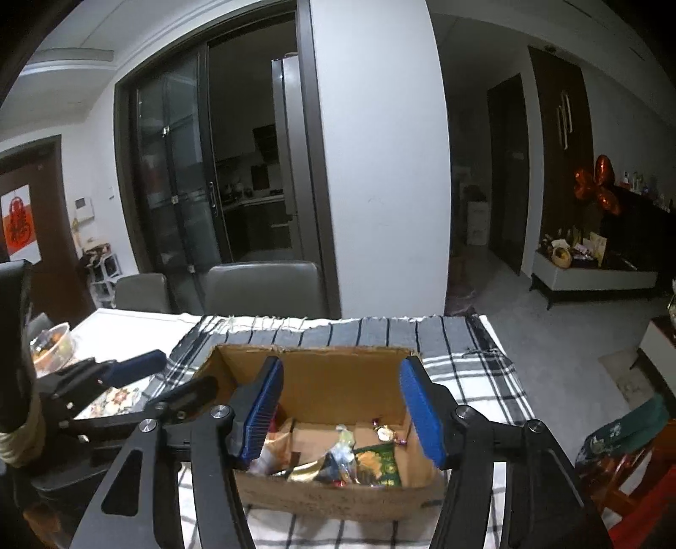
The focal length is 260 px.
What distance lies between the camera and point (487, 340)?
46.3 cm

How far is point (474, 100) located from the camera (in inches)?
92.41

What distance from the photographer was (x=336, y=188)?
1196 mm

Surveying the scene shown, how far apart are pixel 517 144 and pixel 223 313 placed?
287.7 centimetres

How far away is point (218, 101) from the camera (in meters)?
2.689

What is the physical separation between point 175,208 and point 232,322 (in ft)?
4.389

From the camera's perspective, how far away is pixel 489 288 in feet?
6.905

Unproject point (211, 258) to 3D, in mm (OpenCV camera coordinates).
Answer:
(-889, -219, 1604)

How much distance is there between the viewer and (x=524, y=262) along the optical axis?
7.030 feet

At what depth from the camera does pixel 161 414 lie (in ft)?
0.306

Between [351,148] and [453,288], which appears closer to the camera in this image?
[351,148]

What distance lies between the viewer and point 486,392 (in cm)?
35.4

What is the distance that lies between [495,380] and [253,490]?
39.7cm

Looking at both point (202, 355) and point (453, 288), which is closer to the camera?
point (202, 355)

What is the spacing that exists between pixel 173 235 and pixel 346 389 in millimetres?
1820

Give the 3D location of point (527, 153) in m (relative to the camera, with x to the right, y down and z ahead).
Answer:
(1.752, -1.300, 1.731)

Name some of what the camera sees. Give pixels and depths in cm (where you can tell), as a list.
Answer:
- green packet (377, 460): 27.0 cm
- low cabinet (592, 275)

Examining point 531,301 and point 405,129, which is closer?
point 405,129
